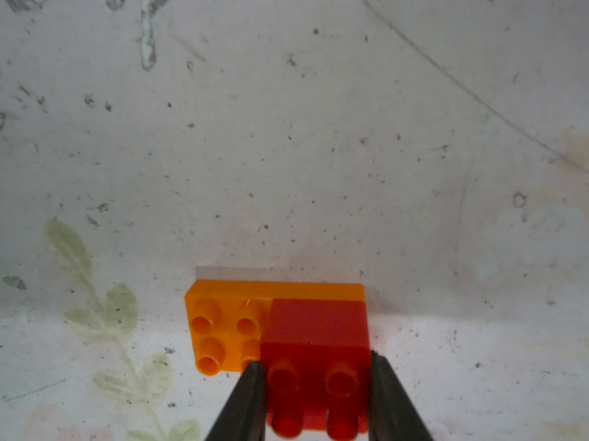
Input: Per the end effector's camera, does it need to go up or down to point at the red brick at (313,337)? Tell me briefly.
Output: Up.
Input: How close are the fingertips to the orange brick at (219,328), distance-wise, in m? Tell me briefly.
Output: Around 0.037m to the orange brick at (219,328).
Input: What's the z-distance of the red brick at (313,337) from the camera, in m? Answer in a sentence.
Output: The depth is 0.089m.
